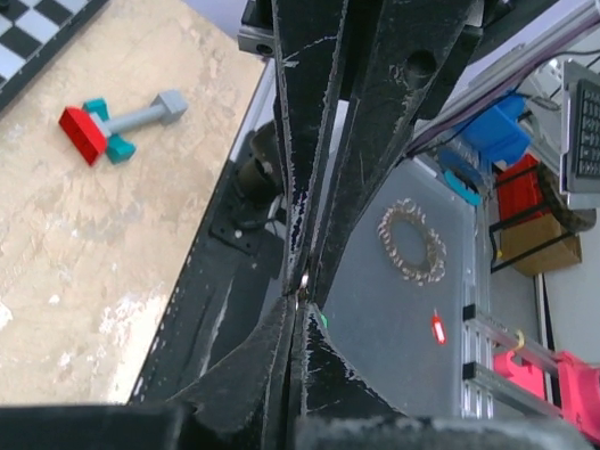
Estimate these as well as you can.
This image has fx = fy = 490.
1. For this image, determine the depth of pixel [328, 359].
Depth: 0.095 m.
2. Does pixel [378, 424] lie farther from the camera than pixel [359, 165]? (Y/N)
N.
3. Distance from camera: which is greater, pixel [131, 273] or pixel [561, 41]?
Pixel [561, 41].
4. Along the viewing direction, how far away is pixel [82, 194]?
The camera is 0.560 m from pixel [82, 194].
